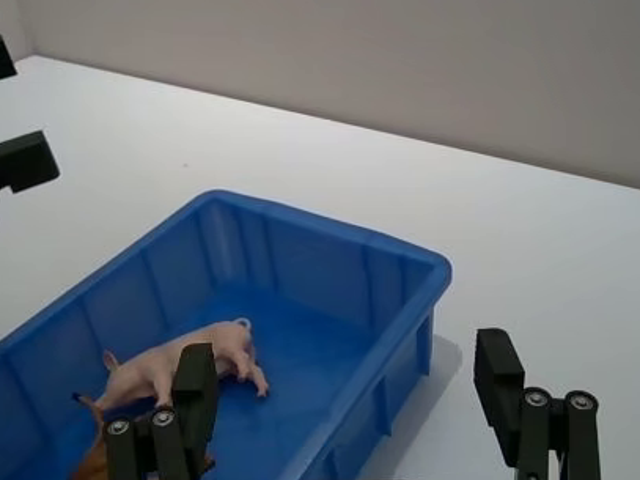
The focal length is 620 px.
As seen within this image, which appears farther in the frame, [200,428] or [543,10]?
[543,10]

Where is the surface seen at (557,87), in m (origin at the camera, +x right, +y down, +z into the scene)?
(0.190, -0.123, 0.486)

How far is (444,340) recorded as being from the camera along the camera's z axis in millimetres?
384

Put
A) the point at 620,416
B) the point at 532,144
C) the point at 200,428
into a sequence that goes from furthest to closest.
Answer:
1. the point at 532,144
2. the point at 620,416
3. the point at 200,428

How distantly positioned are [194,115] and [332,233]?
357 mm

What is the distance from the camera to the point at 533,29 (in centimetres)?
47.0

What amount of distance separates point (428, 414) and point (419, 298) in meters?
0.07

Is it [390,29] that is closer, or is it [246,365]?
[246,365]

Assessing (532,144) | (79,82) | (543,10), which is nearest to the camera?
(543,10)

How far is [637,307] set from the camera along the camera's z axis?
1.277 ft

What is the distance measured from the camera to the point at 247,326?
1.235 ft

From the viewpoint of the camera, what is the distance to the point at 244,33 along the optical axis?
2.105 feet

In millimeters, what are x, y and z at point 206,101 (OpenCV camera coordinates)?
(-127, -156, 689)

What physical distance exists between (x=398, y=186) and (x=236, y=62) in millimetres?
263

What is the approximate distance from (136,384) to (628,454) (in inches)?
10.13

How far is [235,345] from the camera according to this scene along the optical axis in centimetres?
35.5

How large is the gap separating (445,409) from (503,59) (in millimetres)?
298

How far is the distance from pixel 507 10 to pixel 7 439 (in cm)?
44.4

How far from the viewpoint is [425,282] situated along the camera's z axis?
0.32 meters

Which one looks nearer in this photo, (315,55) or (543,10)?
(543,10)

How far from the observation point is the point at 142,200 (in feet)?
1.80

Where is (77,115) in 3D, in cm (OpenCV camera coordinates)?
(-27.5, -14.2, 69.7)

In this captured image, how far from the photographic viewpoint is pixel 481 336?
6.77 inches
